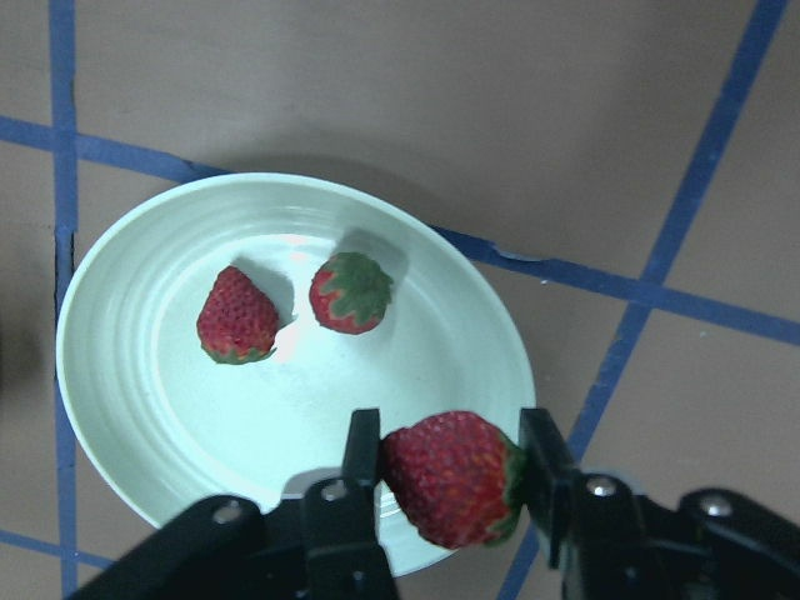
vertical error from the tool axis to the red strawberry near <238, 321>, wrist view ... 15 mm up
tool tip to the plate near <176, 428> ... 167 mm
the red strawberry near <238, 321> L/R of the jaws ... left
